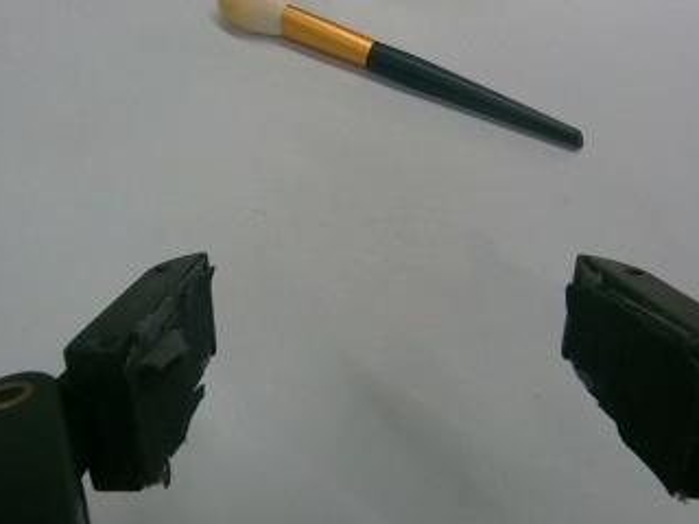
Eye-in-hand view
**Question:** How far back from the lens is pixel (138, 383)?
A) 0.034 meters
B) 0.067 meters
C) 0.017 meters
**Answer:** B

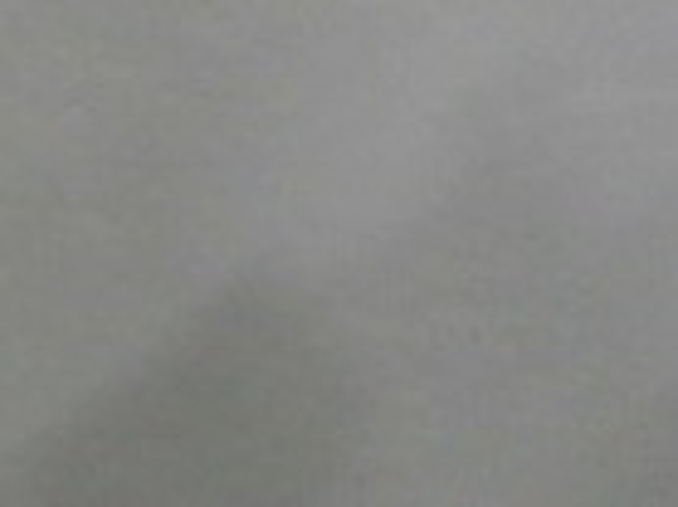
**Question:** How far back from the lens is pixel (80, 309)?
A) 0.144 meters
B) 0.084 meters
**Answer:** A

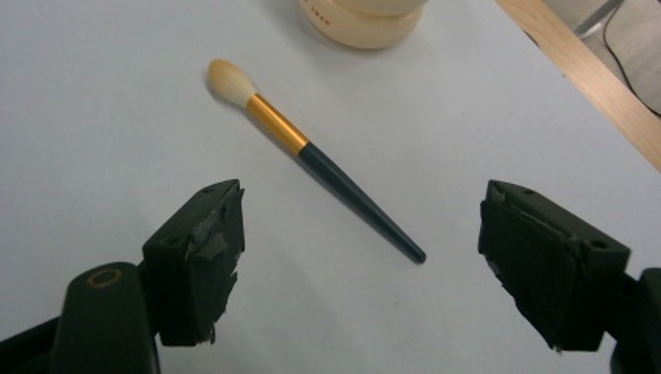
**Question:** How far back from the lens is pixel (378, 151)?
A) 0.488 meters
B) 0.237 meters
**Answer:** B

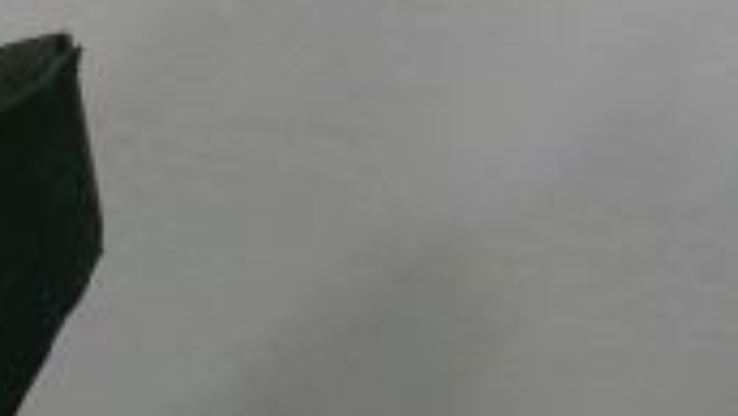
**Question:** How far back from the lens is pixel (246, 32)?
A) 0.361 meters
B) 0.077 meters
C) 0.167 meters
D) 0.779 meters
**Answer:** C

